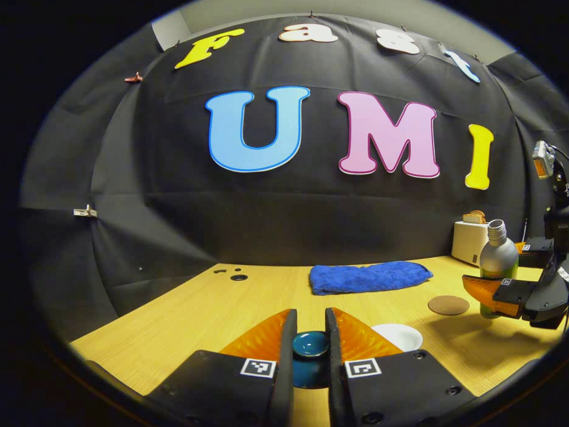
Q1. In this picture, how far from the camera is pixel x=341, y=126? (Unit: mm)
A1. 539mm.

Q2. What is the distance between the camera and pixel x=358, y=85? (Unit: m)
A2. 0.505m.

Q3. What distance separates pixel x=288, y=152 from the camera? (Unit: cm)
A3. 56.4cm.

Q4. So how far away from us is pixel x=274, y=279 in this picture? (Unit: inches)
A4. 22.1in.

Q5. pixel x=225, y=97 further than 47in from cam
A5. No.

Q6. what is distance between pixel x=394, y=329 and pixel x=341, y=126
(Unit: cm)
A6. 60.6cm.

